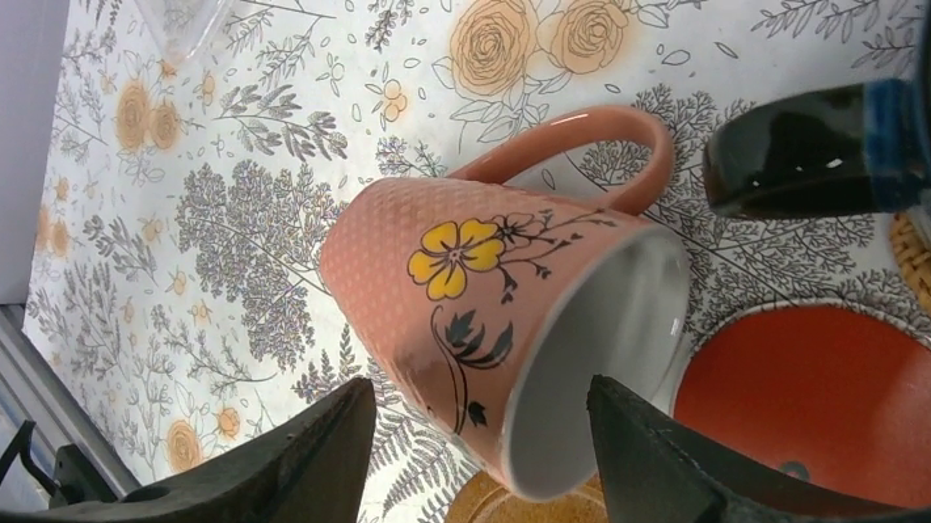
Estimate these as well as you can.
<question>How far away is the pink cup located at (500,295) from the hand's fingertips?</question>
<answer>About 32mm.</answer>
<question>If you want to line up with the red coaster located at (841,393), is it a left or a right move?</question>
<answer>Right.</answer>
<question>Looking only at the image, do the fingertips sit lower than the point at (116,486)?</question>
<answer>No.</answer>
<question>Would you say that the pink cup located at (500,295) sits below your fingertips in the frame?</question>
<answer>No.</answer>
